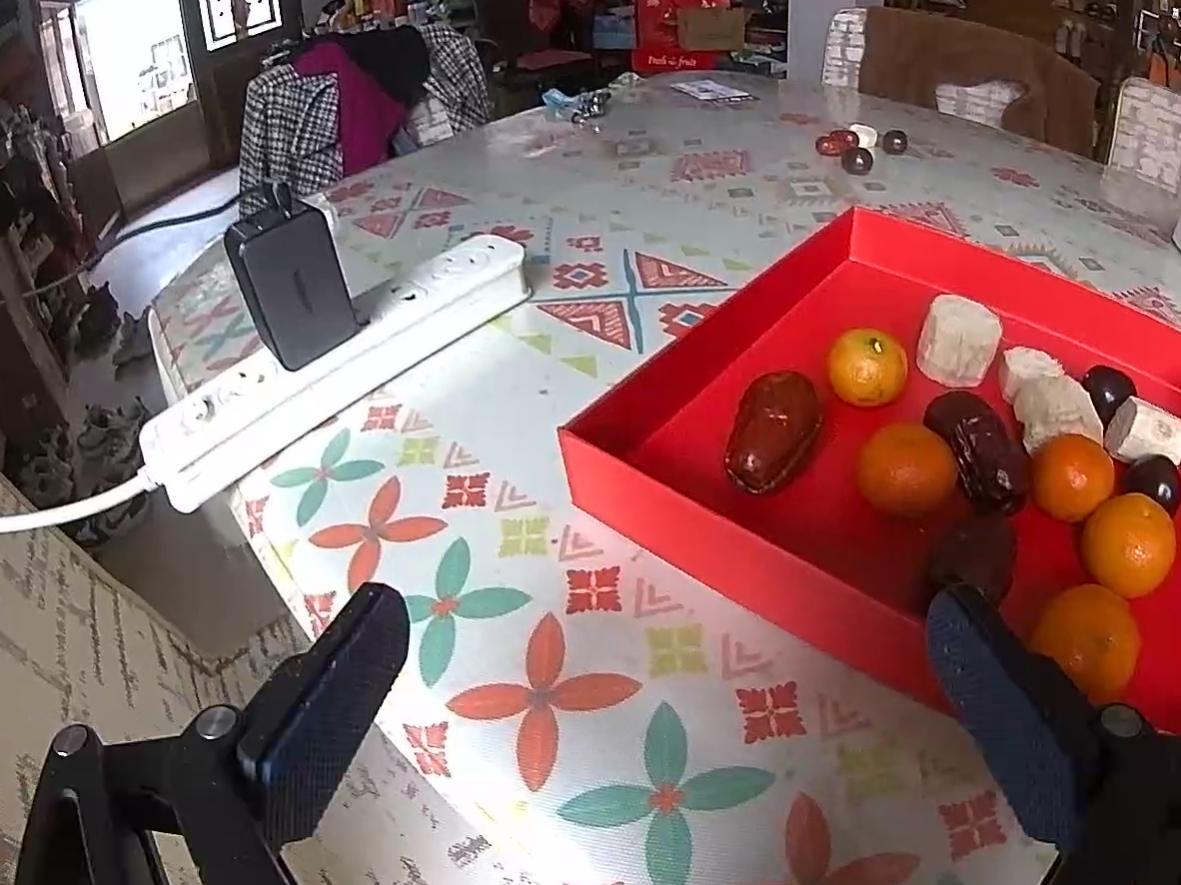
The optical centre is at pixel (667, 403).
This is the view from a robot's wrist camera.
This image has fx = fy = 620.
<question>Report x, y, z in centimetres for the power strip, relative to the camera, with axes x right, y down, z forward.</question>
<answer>(-19.6, 1.4, 20.7)</answer>
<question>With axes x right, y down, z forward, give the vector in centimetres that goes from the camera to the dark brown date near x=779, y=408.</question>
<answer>(3.8, 0.0, 20.8)</answer>
